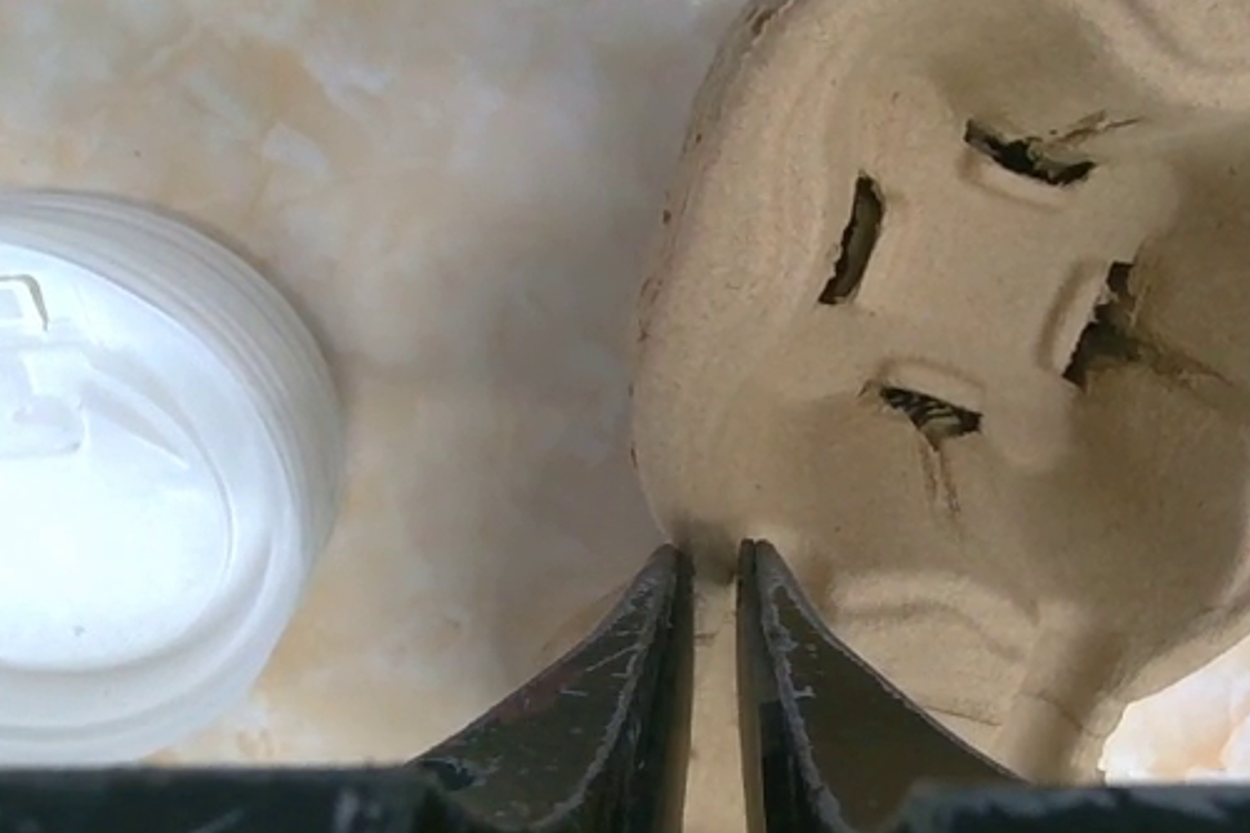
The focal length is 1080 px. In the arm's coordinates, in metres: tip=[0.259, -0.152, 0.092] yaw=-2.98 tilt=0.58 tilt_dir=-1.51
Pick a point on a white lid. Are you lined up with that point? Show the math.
White lid: pixel (13, 410)
Spot straight below the gripper: (715, 565)
Offset right in the picture ≈ -0.111 m
Offset up in the picture ≈ 0.013 m
Picture right, in the arm's axes = (cos(yaw), sin(yaw)) = (cos(-2.98), sin(-2.98)) = (-0.987, -0.161)
Picture up, in the arm's axes = (-sin(yaw), cos(yaw)) = (0.161, -0.987)
Move = offset right · picture right + offset up · picture up = -0.111 · (-0.987, -0.161) + 0.013 · (0.161, -0.987) = (0.112, 0.005) m
Goal = tip + move = (0.259, -0.152) + (0.112, 0.005) = (0.371, -0.147) m
Length of the move = √(0.112² + 0.005²) = 0.112 m
Lined up (within 0.02 m)? 0.112 ≥ 0.02, so no
